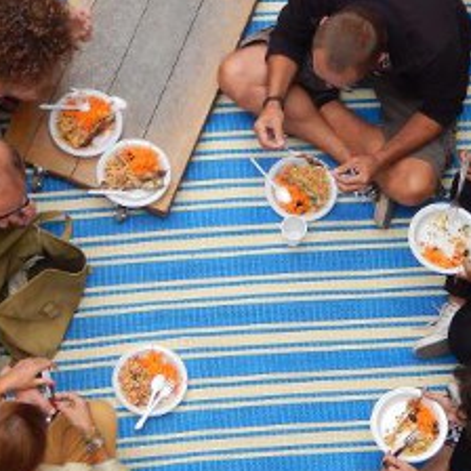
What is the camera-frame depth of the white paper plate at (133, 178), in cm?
518.8
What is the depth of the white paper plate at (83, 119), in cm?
523.0
